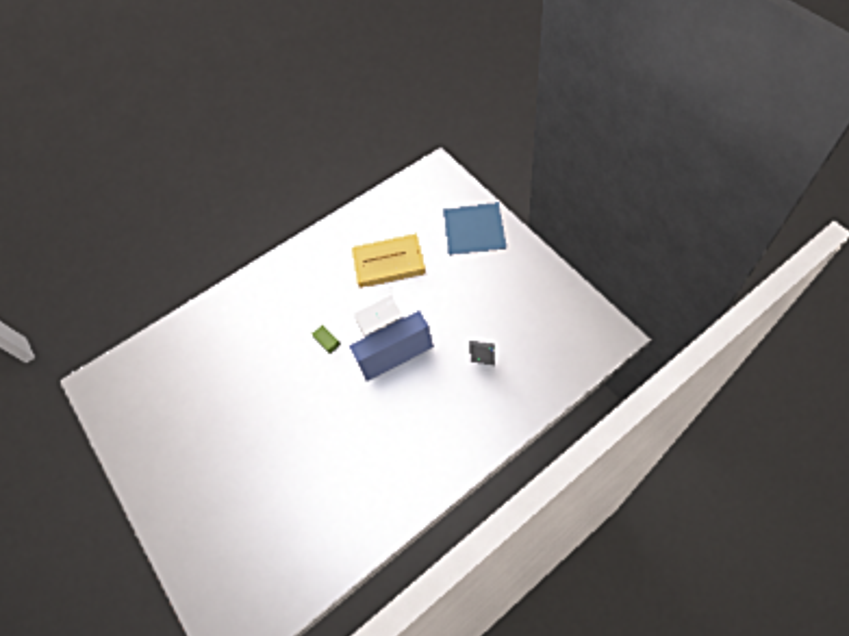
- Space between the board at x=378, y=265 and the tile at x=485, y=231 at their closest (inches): 1.7 inches
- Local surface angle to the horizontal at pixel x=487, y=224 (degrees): 0 deg
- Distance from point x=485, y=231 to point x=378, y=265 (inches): 8.0 inches
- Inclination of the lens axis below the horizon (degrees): 60 deg
